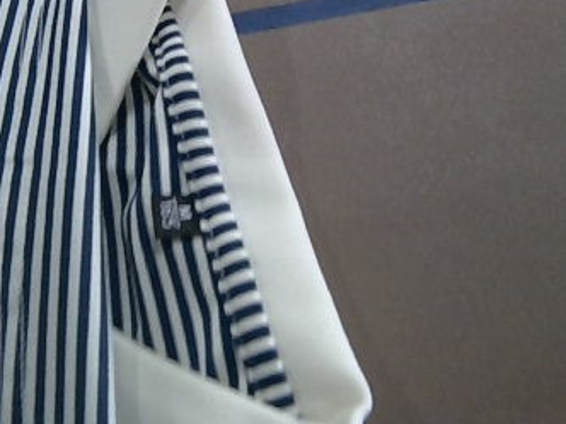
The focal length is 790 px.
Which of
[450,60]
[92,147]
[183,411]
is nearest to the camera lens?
[183,411]

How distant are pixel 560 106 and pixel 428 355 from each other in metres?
0.091

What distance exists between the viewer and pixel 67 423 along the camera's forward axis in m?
0.209

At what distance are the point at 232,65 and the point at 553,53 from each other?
0.105 metres

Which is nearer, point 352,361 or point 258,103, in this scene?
point 352,361

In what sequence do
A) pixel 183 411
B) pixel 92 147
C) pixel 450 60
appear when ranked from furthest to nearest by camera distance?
pixel 450 60, pixel 92 147, pixel 183 411

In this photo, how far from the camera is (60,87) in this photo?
24.1 cm

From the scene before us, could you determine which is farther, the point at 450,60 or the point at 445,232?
the point at 450,60

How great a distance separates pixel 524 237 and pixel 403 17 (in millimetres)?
86

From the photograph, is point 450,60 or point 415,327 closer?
point 415,327

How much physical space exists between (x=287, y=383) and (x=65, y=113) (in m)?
0.104

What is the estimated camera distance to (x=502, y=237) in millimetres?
239

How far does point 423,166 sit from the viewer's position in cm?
25.0

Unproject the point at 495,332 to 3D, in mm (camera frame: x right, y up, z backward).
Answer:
(59, -34, -229)

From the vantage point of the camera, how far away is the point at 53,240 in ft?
0.739

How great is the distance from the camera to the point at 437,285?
9.26 inches

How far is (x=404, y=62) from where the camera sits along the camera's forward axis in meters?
0.264

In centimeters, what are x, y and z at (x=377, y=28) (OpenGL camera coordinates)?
(3.3, 6.3, -27.0)

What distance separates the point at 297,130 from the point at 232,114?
0.082 ft

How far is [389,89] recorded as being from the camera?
0.261 m

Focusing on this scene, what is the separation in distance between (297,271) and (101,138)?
0.073 metres

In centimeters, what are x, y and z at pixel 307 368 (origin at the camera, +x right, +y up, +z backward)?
(0.6, -4.2, -21.8)

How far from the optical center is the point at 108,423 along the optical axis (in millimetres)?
208
